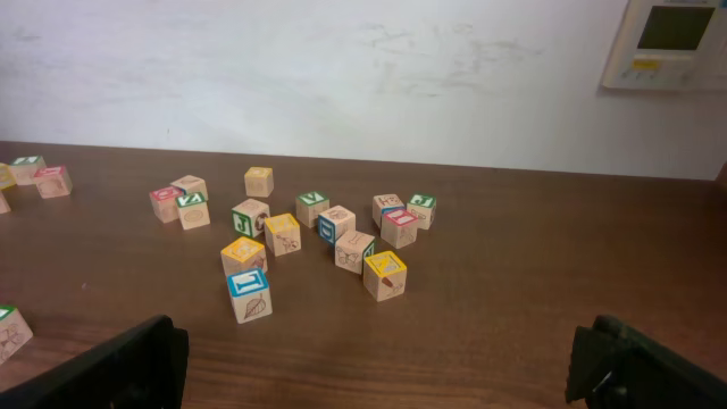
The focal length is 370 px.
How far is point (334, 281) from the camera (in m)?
0.36
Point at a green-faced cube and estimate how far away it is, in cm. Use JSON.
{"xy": [423, 203], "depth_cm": 43.8}
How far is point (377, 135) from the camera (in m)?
0.60
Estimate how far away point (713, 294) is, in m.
0.36
